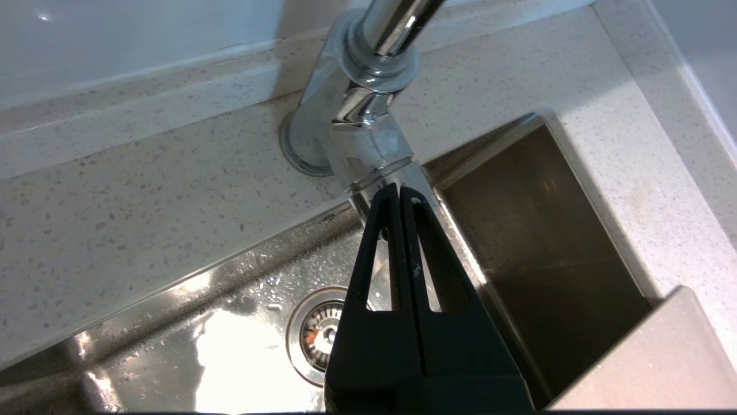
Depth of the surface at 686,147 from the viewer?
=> 40.9 centimeters
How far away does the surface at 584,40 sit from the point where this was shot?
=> 43.2 centimeters
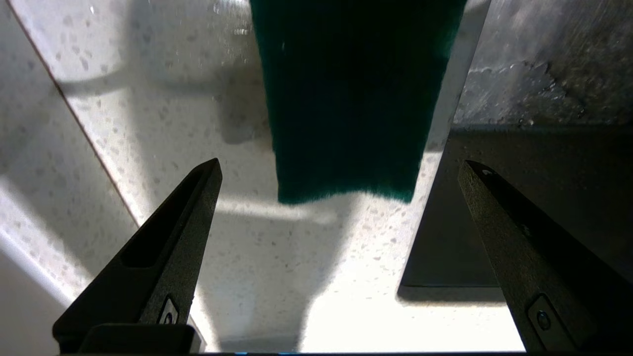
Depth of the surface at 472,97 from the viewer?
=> 35.3 centimeters
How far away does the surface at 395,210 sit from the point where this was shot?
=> 16.7 centimeters
